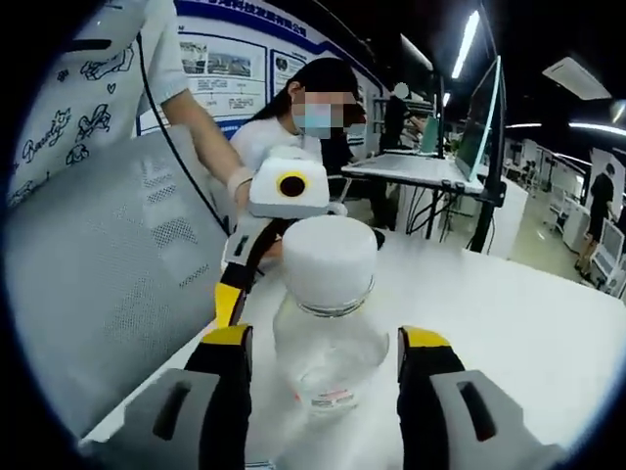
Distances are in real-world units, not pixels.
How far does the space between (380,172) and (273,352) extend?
1.058 ft

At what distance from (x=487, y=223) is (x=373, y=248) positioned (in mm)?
513

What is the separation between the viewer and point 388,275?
312mm

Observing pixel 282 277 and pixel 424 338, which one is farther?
pixel 282 277

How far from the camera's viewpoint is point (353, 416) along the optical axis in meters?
0.134

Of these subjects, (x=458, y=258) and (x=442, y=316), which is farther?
(x=458, y=258)

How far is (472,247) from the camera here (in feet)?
1.421

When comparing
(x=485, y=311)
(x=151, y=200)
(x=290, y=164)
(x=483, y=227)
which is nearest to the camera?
(x=290, y=164)

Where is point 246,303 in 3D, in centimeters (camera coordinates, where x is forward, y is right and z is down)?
(26.5, -10.4, 8.8)

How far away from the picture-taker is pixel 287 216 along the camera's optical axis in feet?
0.666

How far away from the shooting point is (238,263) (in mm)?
165

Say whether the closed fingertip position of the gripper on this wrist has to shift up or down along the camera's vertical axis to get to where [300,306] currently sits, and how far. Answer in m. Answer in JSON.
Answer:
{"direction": "up", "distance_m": 0.032}

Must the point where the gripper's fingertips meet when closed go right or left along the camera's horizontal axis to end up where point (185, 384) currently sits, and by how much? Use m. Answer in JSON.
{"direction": "left", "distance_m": 0.061}

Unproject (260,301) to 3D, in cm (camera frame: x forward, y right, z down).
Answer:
(26.9, -8.4, 8.5)

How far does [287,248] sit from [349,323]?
36 mm

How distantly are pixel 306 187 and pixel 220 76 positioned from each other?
1.595 m

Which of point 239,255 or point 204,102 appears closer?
point 239,255

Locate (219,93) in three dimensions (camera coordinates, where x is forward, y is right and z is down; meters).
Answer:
(1.081, -0.735, -1.050)

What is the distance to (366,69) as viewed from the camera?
9.856 ft

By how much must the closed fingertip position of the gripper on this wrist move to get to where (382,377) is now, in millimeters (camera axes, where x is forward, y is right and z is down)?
(42, 51, 84)

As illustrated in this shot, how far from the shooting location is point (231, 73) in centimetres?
109.3

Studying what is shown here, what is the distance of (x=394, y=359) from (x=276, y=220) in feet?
0.638

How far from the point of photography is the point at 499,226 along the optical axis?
1226mm

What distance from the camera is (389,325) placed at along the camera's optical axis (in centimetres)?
22.8

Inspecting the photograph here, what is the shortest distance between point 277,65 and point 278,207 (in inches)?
83.60

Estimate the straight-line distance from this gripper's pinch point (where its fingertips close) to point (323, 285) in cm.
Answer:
8.0

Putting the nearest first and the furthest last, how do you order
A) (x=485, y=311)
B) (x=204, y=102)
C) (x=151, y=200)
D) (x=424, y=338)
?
(x=424, y=338) → (x=151, y=200) → (x=485, y=311) → (x=204, y=102)
